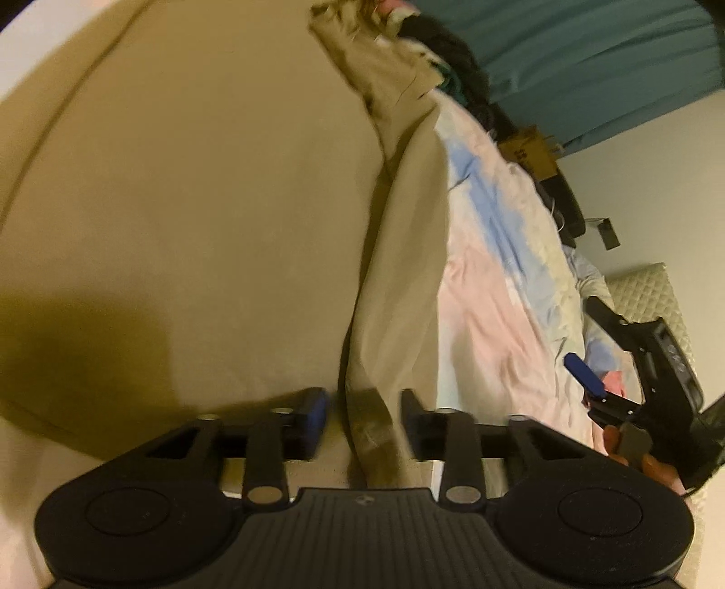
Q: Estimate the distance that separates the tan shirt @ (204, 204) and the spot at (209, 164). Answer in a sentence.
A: The tan shirt @ (204, 204) and the spot at (209, 164) are 0.027 m apart.
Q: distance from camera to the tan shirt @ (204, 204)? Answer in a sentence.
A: Relative to the camera, the tan shirt @ (204, 204) sits at a depth of 0.154 m.
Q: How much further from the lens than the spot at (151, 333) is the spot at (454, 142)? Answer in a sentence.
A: The range offset of the spot at (454, 142) beyond the spot at (151, 333) is 0.369 m.
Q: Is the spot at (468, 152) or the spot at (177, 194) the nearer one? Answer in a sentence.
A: Between the spot at (468, 152) and the spot at (177, 194), the one more in the foreground is the spot at (177, 194).
